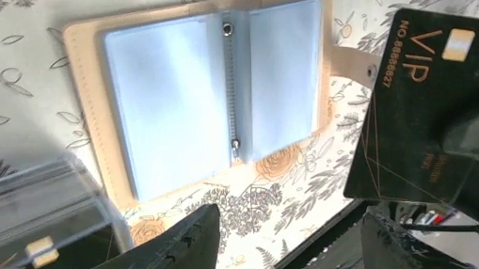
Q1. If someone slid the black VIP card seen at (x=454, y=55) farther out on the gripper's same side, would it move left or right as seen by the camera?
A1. Right

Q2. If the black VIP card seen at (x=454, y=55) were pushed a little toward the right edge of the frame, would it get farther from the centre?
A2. Yes

